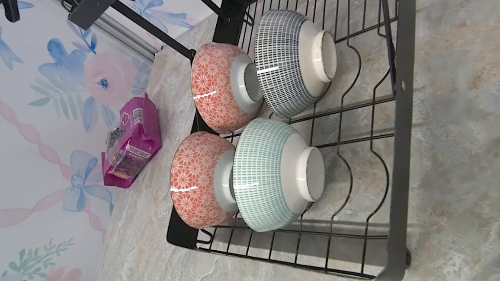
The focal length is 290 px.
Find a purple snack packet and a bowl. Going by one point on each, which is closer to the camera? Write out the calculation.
Purple snack packet: pixel (133, 141), depth: about 60.0 cm
Bowl: pixel (277, 167), depth: about 26.6 cm
Depths: 26.6 < 60.0
Closer: bowl
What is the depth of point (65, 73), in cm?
70.9
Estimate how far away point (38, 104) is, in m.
0.663
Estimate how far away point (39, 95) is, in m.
0.666
